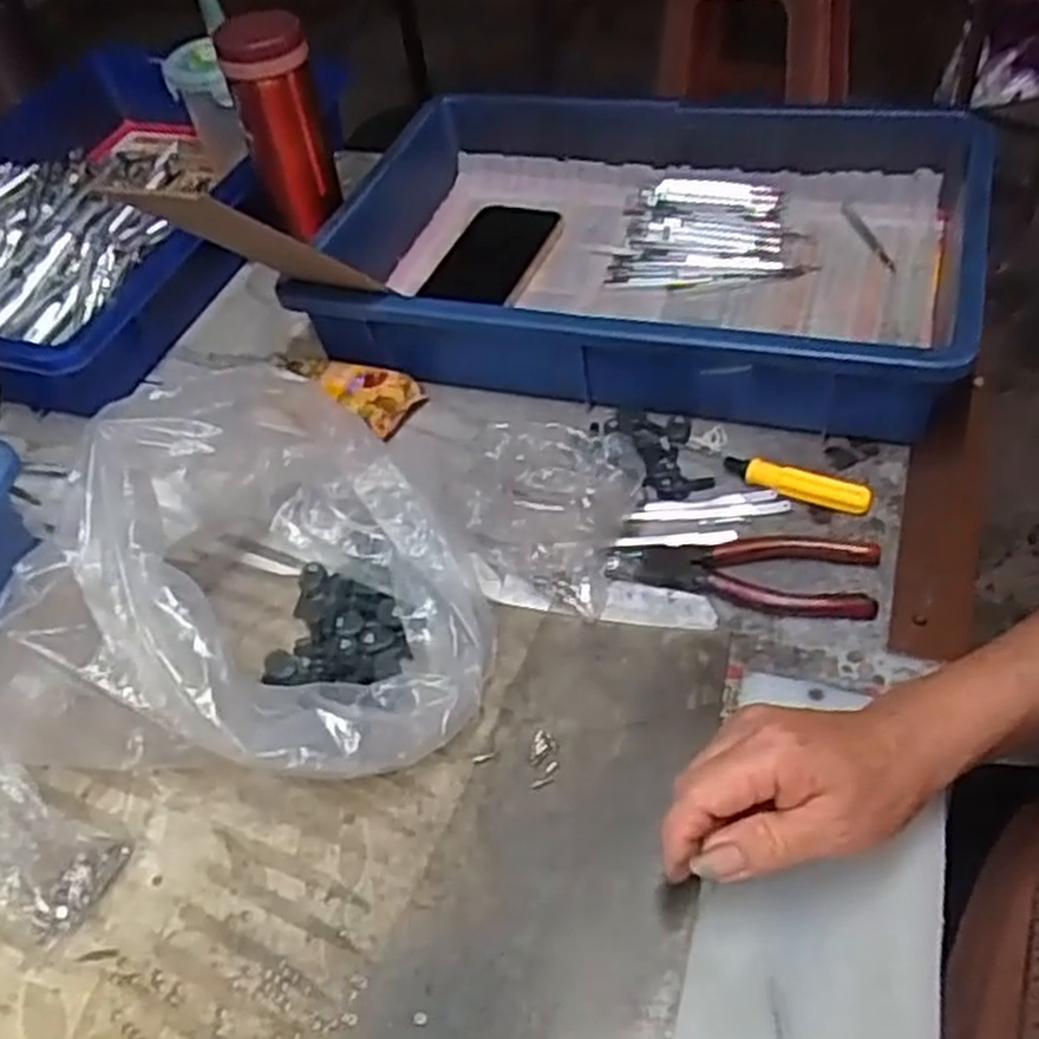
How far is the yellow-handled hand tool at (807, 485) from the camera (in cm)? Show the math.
Edges: (724, 464), (871, 504)
Real size across the line of sight ≈ 8.8 cm
Size in pixels = sqrt((871 - 724)^2 + (504 - 464)^2) = 152 px
Focal length ≈ 940 px
Depth = focal length * real size / size in pixels = 940 * 8.8 / 152 = 54.4 cm
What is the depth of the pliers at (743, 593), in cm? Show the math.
Edges: (613, 551), (879, 565)
Real size across the line of sight ≈ 14.3 cm
Size in pixels = sqrt((879 - 613)^2 + (565 - 551)^2) = 266 px
Depth = focal length * real size / size in pixels = 940 * 14.3 / 266 = 50.5 cm
